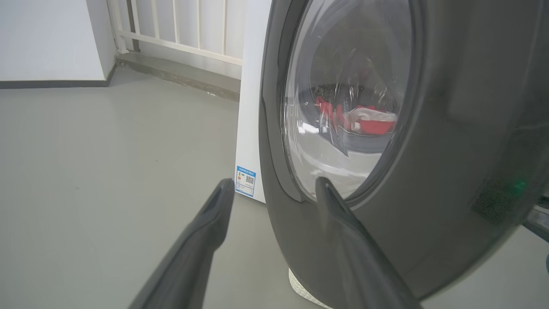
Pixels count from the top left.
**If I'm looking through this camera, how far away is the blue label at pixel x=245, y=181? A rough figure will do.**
Roughly 0.71 metres

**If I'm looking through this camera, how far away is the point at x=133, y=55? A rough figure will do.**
Roughly 1.58 metres

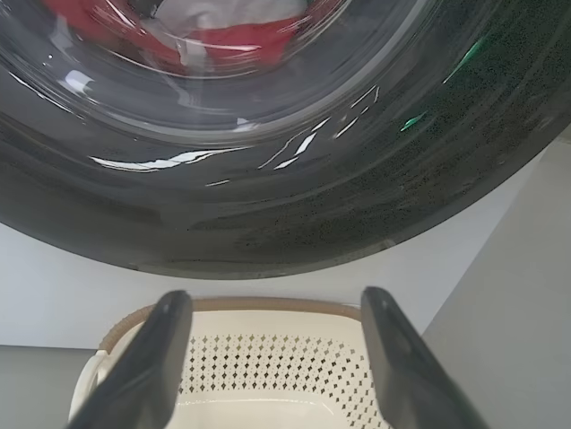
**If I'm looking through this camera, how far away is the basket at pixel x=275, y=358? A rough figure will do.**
Roughly 0.50 metres

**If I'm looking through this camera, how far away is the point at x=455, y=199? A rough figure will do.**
Roughly 0.32 metres

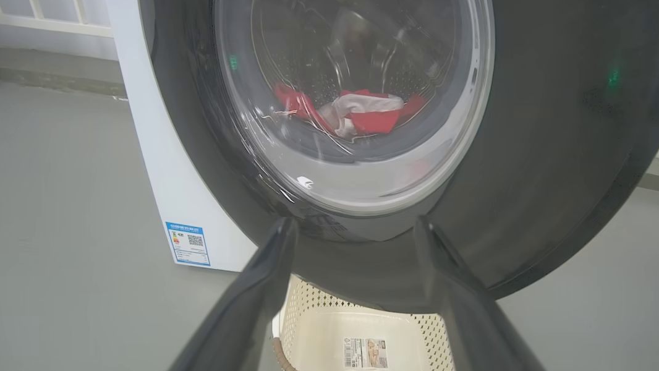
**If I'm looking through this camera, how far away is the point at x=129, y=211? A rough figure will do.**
Roughly 0.81 metres

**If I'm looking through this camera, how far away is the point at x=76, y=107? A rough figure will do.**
Roughly 1.23 metres

